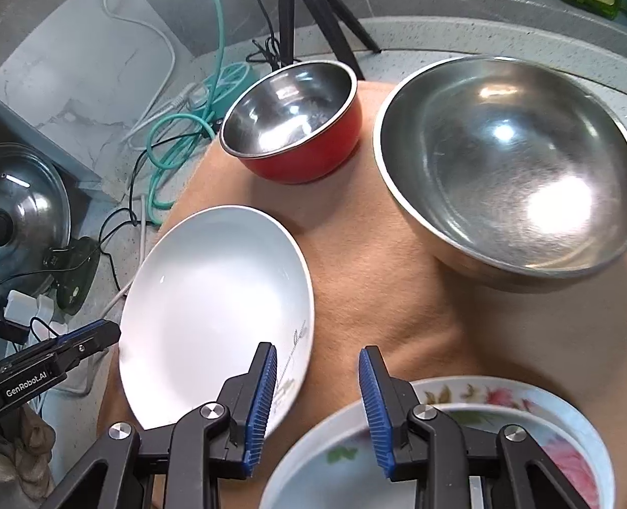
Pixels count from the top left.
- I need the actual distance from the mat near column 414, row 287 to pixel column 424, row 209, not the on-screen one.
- Best guess: 0.051 metres.
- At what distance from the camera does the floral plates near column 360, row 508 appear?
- Around 0.119 metres.
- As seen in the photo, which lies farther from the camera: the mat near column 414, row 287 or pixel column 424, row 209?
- The farther one is the mat near column 414, row 287.
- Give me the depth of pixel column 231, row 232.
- Close to 0.223 metres.
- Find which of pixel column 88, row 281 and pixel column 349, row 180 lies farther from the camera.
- Probably pixel column 88, row 281.
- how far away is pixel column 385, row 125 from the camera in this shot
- Looks like 0.145 metres.
